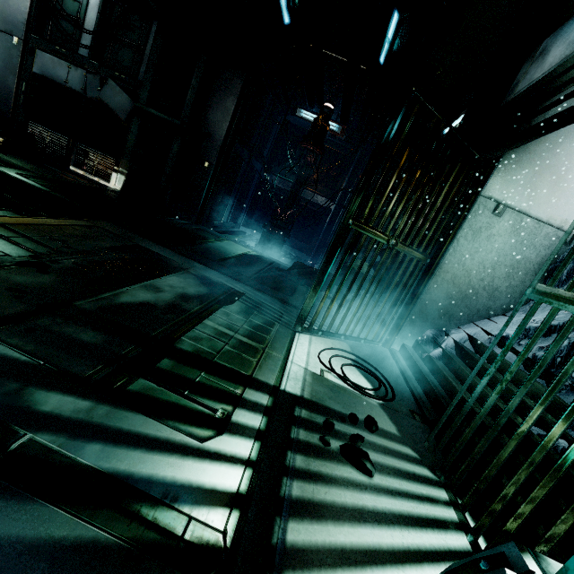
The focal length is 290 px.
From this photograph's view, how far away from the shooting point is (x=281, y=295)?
16.2ft

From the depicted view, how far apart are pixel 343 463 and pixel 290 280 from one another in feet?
15.3

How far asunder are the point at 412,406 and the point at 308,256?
894 cm

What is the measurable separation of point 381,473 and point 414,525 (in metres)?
0.32

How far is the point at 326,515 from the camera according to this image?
1484mm

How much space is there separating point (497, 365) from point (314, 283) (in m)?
1.96

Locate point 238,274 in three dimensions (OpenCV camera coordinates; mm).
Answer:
(-852, -211, 5004)

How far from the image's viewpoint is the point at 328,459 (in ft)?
6.07

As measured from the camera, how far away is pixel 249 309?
3.70m

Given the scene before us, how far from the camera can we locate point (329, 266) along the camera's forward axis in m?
3.43

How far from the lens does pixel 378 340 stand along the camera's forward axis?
4387 millimetres

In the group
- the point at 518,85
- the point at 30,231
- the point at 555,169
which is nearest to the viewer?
the point at 30,231

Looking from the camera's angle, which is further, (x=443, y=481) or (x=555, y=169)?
(x=555, y=169)

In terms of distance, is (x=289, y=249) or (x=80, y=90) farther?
(x=289, y=249)

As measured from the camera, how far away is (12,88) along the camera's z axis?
26.5 feet

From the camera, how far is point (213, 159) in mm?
7766

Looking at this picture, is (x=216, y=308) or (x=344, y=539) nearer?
(x=344, y=539)

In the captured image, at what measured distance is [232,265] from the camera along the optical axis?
5441mm

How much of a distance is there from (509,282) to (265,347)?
3743 mm

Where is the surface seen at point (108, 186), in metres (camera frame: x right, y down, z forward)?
(-5.11, -2.87, 8.23)

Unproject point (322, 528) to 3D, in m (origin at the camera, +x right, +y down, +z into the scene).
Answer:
(0.17, 1.19, 1.41)

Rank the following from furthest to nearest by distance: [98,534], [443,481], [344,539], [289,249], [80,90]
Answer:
[289,249]
[80,90]
[443,481]
[344,539]
[98,534]

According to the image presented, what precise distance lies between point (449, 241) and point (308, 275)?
3.01 m
